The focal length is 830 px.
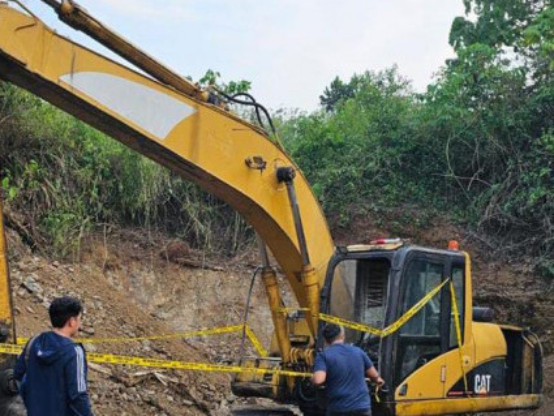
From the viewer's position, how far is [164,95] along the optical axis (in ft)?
19.3

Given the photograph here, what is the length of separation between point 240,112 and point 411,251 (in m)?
7.19

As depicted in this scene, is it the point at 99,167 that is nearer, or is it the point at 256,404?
the point at 256,404

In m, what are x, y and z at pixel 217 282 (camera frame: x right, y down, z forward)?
(-0.89, 1.10, 12.18)

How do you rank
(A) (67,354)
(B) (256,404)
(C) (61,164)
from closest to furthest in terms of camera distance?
(A) (67,354) < (B) (256,404) < (C) (61,164)

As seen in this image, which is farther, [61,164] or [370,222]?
[370,222]

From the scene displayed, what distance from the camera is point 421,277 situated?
6.98 metres

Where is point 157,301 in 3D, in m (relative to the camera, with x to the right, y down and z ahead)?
(-1.67, 1.31, 11.49)

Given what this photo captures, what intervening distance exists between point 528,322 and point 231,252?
448 cm

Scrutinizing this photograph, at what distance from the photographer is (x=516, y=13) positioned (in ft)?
53.2

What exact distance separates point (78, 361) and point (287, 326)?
2.91 m

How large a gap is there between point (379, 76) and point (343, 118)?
2.64 metres

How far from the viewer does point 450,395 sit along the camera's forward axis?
7.09 m

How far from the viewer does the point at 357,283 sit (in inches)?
285

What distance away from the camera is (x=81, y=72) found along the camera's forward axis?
5.44m

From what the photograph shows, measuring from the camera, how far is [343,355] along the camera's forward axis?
6287 millimetres

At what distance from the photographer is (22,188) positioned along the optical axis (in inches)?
433

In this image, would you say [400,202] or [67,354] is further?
[400,202]

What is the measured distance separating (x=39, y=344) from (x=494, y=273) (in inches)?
354

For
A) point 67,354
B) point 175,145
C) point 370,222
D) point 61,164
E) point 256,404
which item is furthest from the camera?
point 370,222

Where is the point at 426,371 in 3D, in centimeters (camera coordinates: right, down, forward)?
(125, 136, 687)

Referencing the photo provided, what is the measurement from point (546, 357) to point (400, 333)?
17.8ft

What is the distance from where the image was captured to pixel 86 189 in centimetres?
1157
